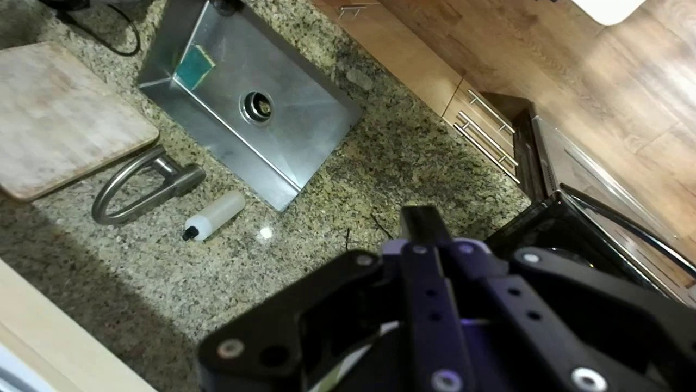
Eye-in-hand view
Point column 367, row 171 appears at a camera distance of 0.932 m.
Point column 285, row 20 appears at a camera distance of 0.845 m.
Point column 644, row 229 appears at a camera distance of 0.816 m.
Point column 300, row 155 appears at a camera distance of 1.139 m.
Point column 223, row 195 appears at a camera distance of 1.068 m.
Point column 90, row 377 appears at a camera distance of 0.472 m.
